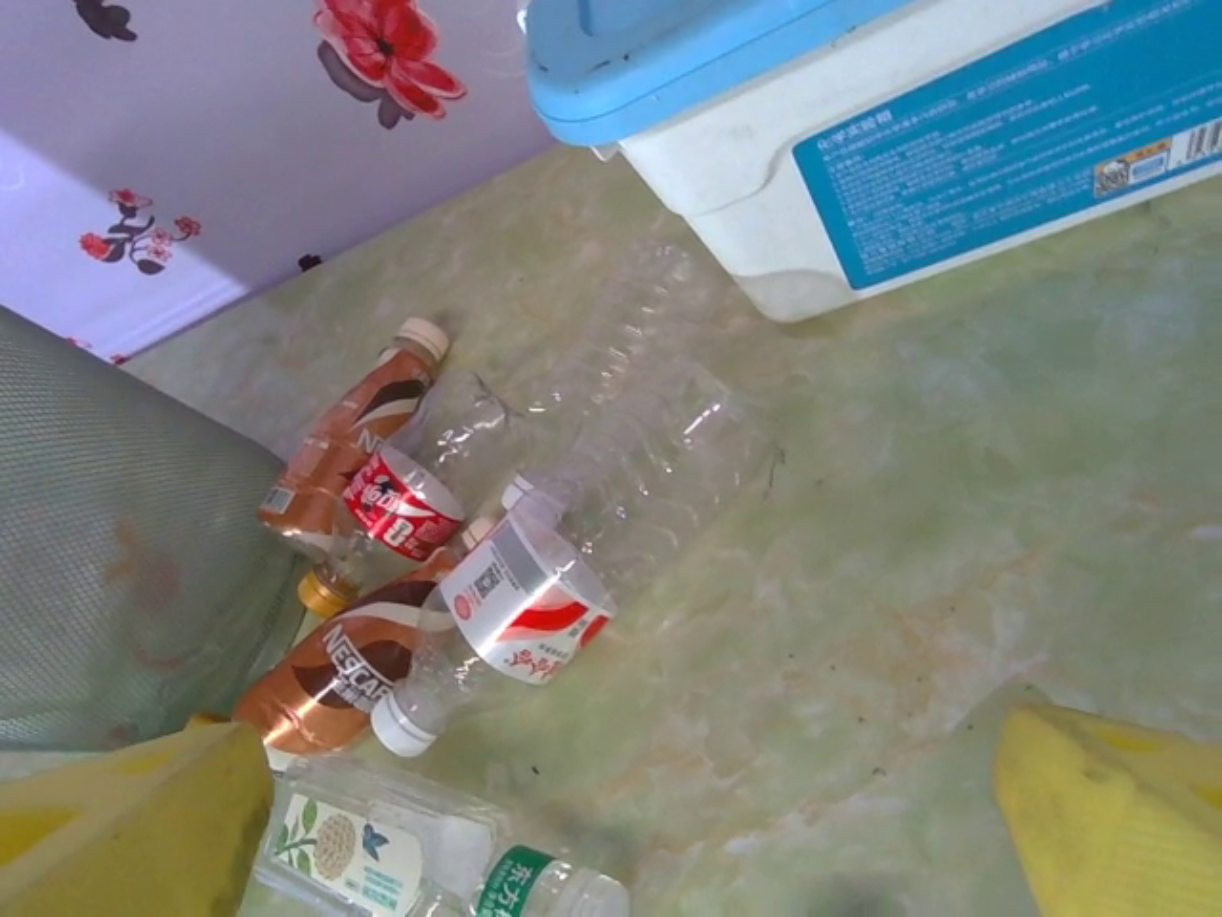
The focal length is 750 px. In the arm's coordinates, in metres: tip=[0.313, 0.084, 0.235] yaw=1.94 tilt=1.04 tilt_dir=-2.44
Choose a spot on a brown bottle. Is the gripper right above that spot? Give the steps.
Brown bottle: at (346, 677)
Going straight down, the gripper lands at: (940, 832)
Offset right in the image ≈ -0.248 m
Offset up in the image ≈ 0.076 m
Image right, in the arm's axes = (cos(yaw), sin(yaw)) = (cos(1.94), sin(1.94)) = (-0.361, 0.933)
Image up, in the arm's axes = (-sin(yaw), cos(yaw)) = (-0.933, -0.361)
Move = offset right * image right + offset up * image up = -0.248 * (-0.361, 0.933) + 0.076 * (-0.933, -0.361) = (0.019, -0.259) m
Target = tip + move = (0.313, 0.084) + (0.019, -0.259) = (0.332, -0.175) m
Length of the move = sqrt(0.019^2 + (-0.259)^2) = 0.260 m
Lined up (within 0.02 m)? 0.260 >= 0.02, so no
